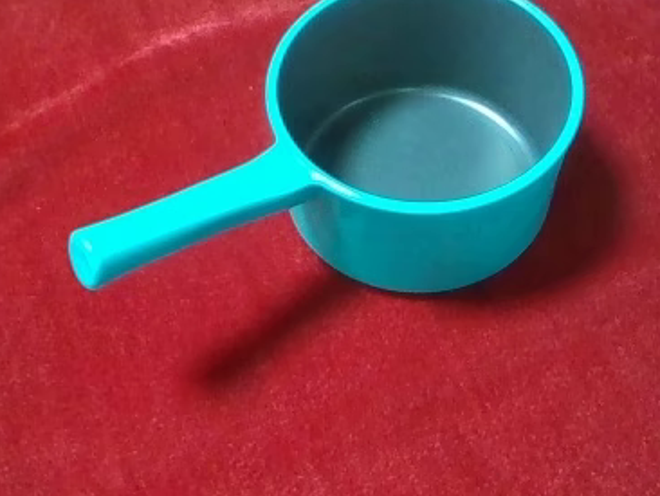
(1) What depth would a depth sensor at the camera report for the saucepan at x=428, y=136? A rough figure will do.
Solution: 46 centimeters.
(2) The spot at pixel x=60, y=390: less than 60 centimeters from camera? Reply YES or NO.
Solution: YES.
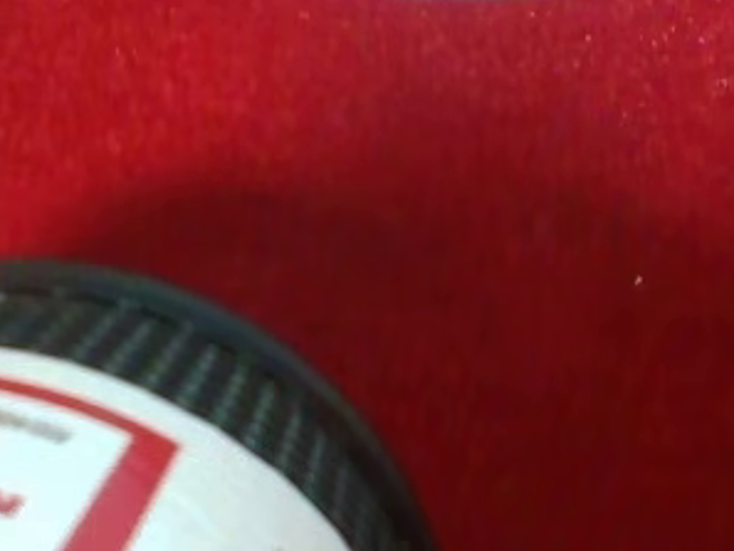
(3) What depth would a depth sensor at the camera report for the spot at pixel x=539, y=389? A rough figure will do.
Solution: 18 centimeters.
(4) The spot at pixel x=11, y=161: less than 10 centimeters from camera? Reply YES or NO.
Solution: NO.
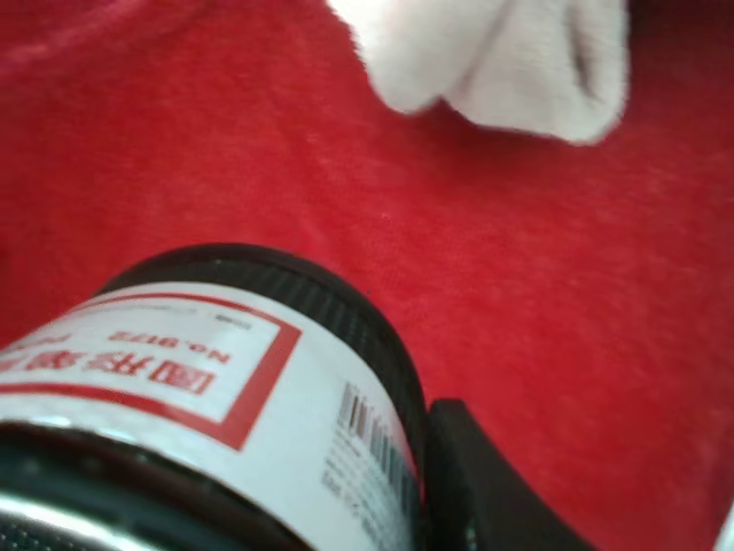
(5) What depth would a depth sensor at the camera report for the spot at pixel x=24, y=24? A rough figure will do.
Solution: 31 centimeters.
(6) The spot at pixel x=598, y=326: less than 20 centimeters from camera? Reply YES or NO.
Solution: NO.
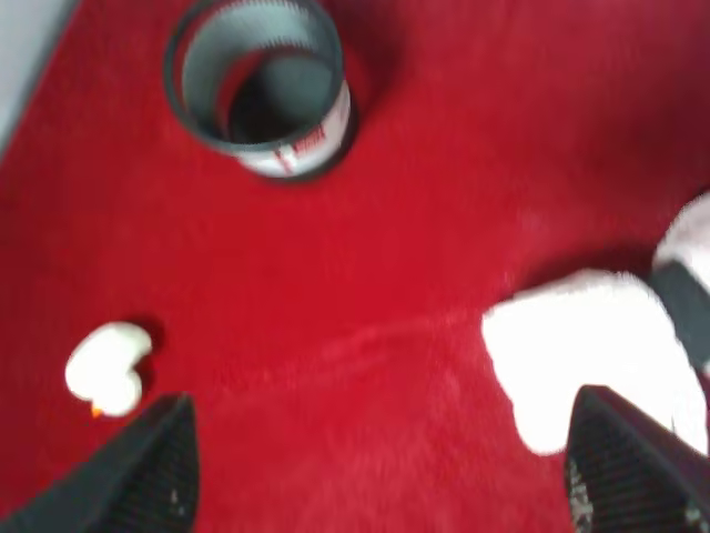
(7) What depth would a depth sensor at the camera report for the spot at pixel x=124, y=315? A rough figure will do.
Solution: 43 centimeters.
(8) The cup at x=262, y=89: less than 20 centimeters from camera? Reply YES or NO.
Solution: NO.
